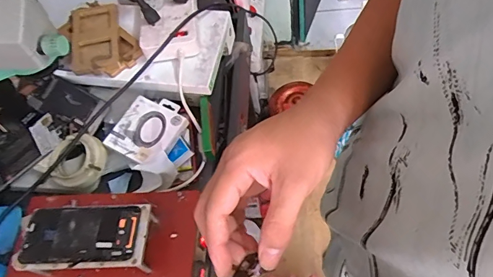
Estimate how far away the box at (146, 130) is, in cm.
68.7
